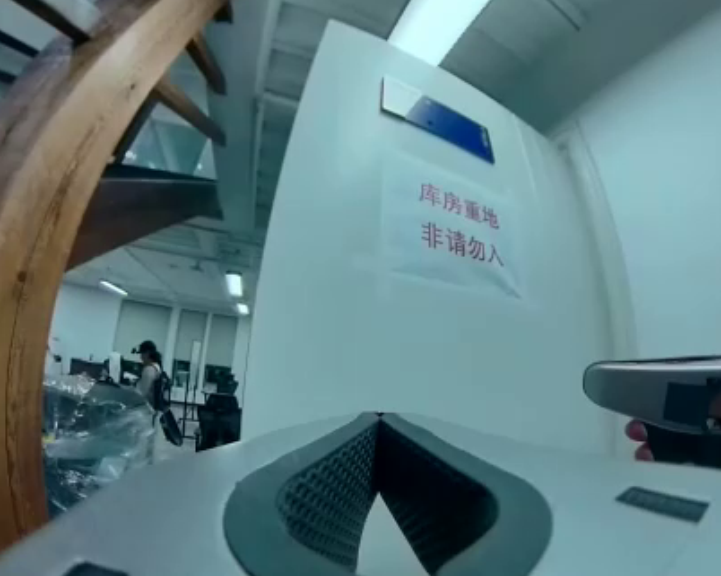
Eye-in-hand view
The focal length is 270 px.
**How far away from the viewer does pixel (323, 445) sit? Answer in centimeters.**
7.8 cm.

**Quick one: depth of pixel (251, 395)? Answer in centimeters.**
25.8 cm.

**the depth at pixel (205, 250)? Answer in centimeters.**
264.6 cm.

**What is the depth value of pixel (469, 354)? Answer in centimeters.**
37.0 cm.

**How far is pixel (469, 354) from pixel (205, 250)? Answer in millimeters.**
2937 mm.

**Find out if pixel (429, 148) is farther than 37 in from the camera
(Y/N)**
N.

